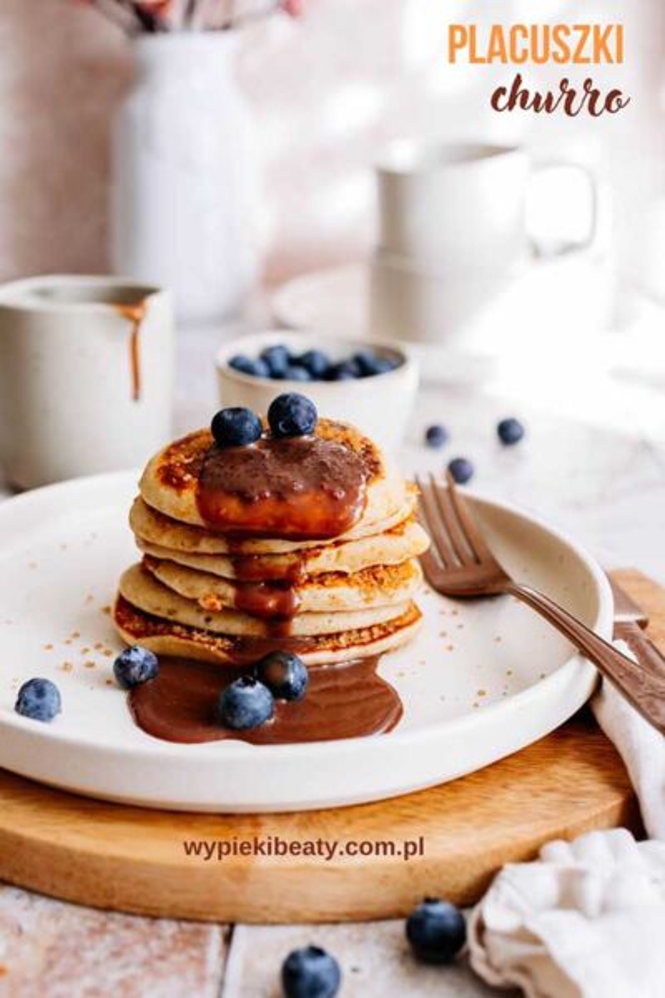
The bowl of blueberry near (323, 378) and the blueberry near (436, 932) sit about 32.5 centimeters from each other.
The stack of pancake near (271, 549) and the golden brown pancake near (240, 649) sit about 3.2 centimeters from each other.
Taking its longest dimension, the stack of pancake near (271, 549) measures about 9.1 centimeters.
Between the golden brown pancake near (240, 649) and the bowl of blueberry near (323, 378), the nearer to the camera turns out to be the golden brown pancake.
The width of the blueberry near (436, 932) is 1.6 centimeters.
